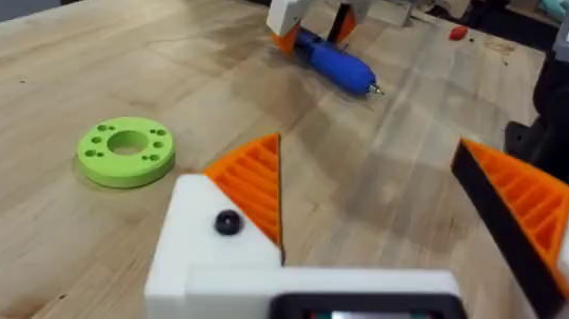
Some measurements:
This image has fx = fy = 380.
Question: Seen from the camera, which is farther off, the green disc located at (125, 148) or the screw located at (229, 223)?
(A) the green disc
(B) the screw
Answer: A

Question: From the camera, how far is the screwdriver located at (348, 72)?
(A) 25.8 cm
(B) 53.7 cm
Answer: B

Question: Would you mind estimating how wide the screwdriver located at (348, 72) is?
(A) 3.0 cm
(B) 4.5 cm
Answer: B

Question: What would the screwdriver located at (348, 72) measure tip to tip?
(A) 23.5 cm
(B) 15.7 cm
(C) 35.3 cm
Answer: B

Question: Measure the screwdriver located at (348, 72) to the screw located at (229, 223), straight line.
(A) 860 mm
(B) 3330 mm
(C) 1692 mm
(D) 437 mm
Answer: D

